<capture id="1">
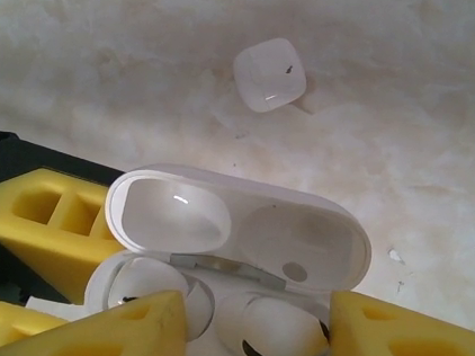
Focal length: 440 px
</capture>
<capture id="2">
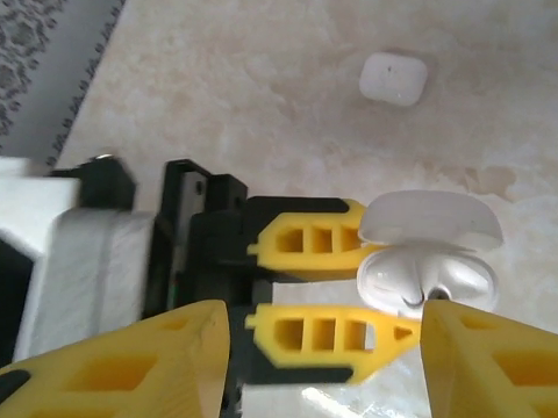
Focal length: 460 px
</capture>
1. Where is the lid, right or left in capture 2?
right
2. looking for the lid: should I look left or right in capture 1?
left
